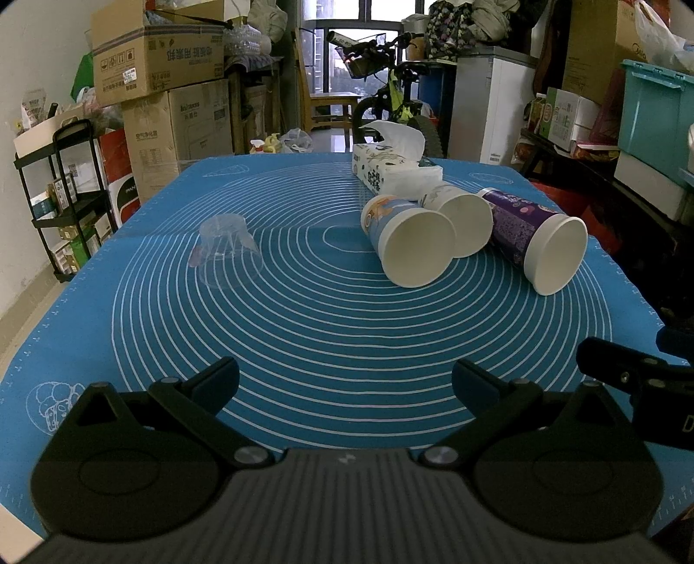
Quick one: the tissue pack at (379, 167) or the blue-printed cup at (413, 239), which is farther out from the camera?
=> The farther one is the tissue pack.
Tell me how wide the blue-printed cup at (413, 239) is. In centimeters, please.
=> The blue-printed cup at (413, 239): about 6.4 centimetres.
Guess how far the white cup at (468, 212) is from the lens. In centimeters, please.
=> Roughly 29.1 centimetres from the viewpoint.
